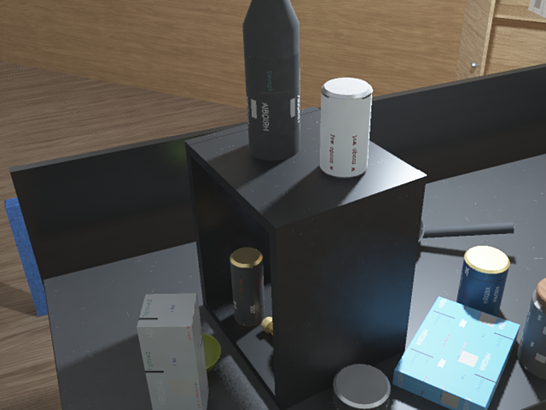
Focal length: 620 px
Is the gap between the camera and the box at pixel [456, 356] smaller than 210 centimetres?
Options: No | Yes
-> Yes
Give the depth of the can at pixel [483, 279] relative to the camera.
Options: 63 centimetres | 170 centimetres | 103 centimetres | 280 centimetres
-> 103 centimetres
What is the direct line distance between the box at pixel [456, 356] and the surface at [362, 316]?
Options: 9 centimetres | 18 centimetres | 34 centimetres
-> 18 centimetres
